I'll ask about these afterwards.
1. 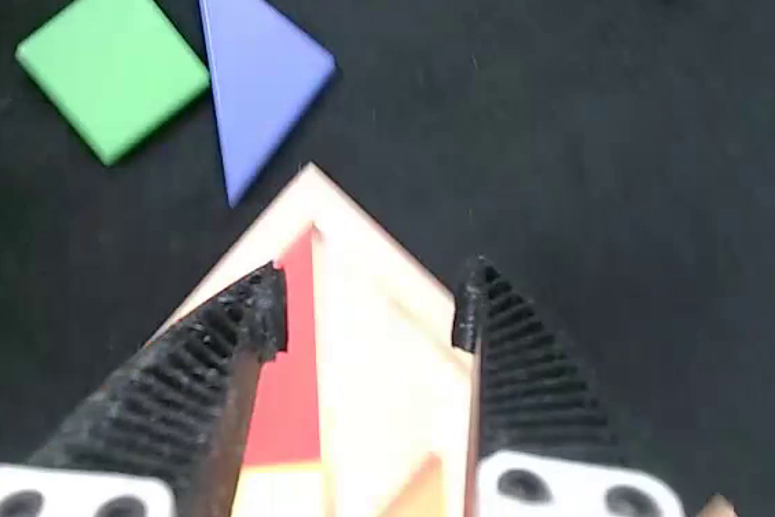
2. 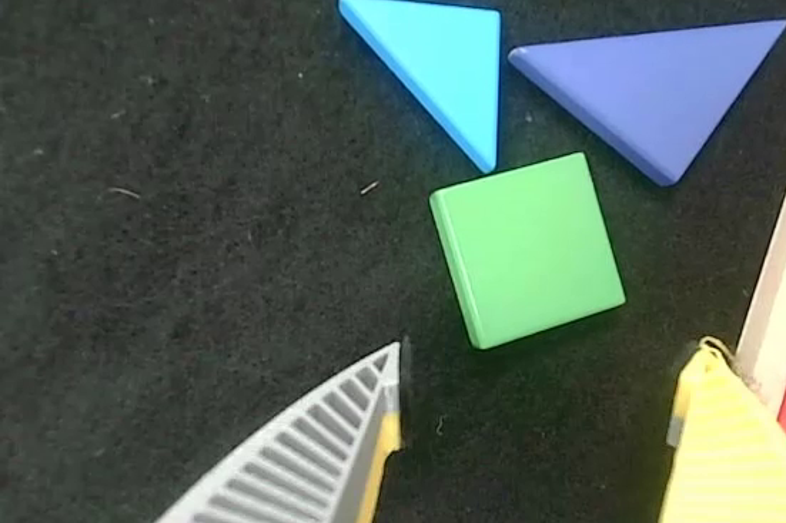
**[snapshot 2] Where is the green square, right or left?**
right

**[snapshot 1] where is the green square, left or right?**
left

